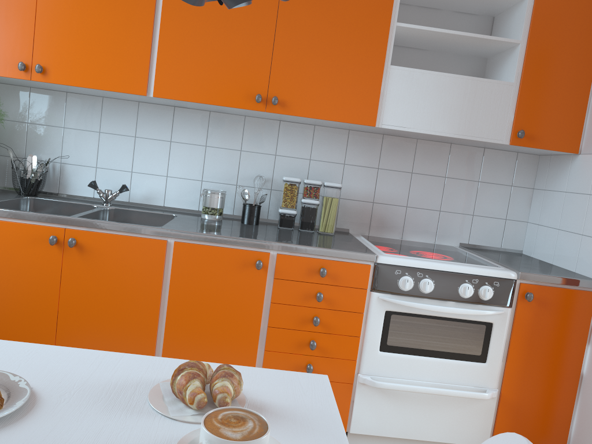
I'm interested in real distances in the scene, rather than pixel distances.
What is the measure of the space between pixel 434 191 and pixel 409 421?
121 cm

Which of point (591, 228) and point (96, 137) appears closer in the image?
point (591, 228)

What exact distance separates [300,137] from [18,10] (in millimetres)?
1442

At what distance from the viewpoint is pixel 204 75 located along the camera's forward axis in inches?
91.9

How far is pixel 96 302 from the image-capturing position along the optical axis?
2116 millimetres

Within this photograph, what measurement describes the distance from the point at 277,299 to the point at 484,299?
869 millimetres

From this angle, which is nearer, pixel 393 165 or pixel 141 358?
pixel 141 358

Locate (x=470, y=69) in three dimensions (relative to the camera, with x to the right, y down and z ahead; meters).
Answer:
(1.01, -0.78, 2.74)

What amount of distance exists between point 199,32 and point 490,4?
1437mm

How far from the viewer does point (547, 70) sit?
239 cm

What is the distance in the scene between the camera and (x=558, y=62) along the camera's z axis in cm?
239

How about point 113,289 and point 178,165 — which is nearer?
point 113,289

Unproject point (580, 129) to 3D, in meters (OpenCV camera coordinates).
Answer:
(1.42, -0.41, 2.43)

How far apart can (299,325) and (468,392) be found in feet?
2.53

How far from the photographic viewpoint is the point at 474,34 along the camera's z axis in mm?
2375

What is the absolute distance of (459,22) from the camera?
271 cm

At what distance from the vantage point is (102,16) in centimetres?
229

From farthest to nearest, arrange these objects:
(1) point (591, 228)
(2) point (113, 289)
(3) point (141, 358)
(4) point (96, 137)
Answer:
1. (4) point (96, 137)
2. (1) point (591, 228)
3. (2) point (113, 289)
4. (3) point (141, 358)

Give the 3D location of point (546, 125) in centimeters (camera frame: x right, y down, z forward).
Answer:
(126, -43, 242)

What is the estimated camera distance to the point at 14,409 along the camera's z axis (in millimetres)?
754

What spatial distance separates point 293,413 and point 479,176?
227 centimetres

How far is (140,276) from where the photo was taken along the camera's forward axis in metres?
2.11

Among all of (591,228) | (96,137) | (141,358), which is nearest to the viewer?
(141,358)
